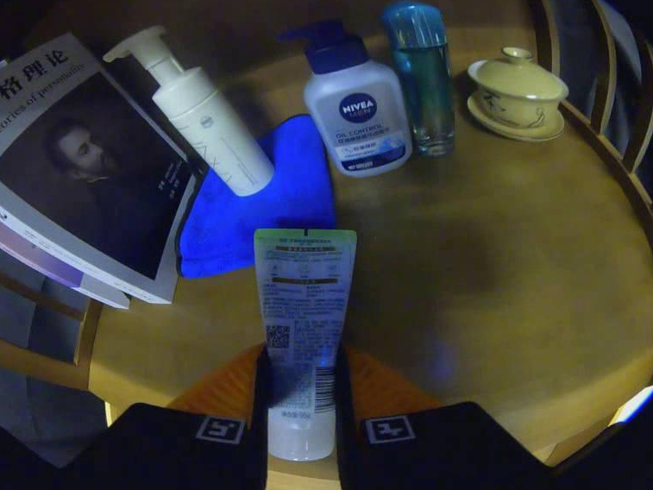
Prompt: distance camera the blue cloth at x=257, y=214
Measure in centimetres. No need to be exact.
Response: 19 centimeters.

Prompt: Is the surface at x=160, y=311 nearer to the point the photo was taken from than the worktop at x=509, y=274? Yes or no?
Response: No.

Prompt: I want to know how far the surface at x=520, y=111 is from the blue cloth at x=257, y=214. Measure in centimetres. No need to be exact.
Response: 21 centimeters.

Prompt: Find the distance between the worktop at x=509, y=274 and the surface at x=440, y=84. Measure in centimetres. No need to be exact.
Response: 13 centimeters.

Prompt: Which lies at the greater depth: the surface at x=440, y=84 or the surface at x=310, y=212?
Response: The surface at x=310, y=212.

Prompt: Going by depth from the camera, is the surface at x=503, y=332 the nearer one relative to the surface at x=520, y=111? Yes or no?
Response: Yes.

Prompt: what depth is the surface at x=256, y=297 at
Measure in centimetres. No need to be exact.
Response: 18 centimeters.

